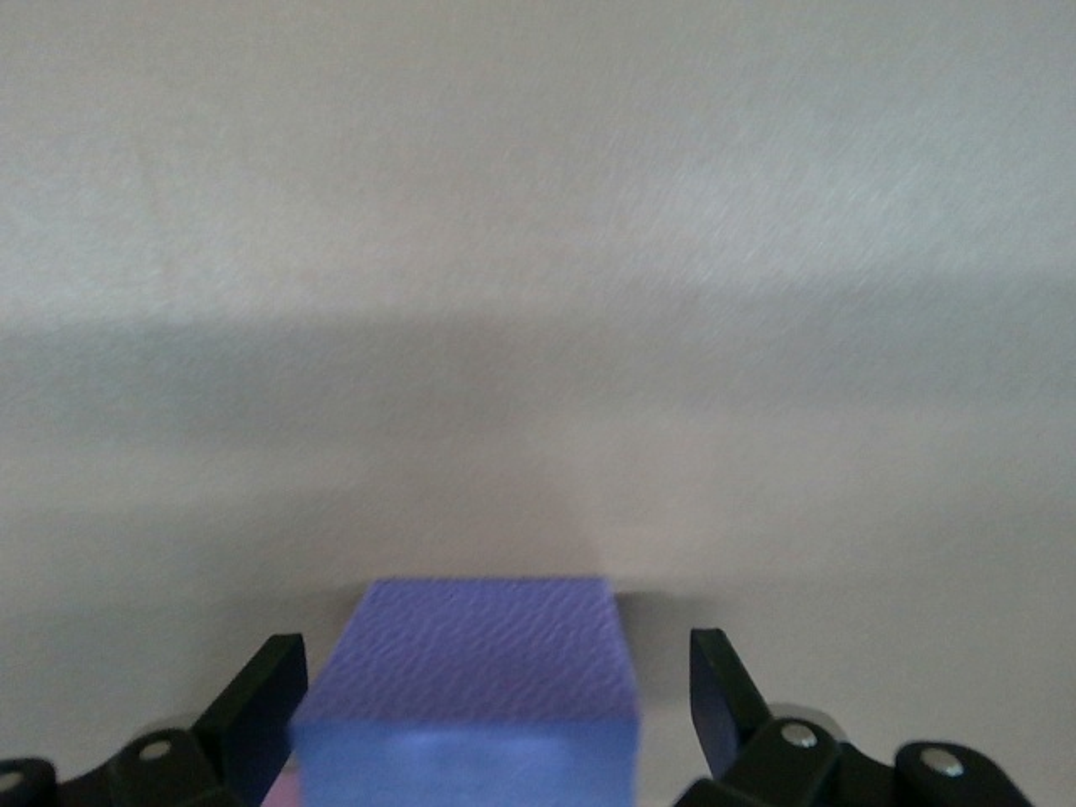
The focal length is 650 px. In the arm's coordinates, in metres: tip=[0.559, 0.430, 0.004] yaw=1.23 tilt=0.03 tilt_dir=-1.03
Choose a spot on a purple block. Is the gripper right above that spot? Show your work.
Purple block: pixel (466, 695)
Spot straight below the gripper: (499, 642)
Error right in the picture ≈ -0.003 m
Error up in the picture ≈ 0.011 m, ignoring height (the point only appears below the landing spot because of the viewpoint)
Picture right, in the arm's axes = (cos(yaw), sin(yaw)) = (cos(1.23), sin(1.23)) = (0.334, 0.942)
Picture up, in the arm's axes = (-sin(yaw), cos(yaw)) = (-0.942, 0.334)
Move = error right × picture right + error up × picture up = -0.003 × (0.334, 0.942) + 0.011 × (-0.942, 0.334) = (-0.011, 0.001) m
Goal = tip + move = (0.559, 0.430) + (-0.011, 0.001) = (0.548, 0.431) m
Distance to move = √((-0.011)² + 0.001²) = 0.011 m
Lined up (within 0.02 m)? 0.011 < 0.02, so yes
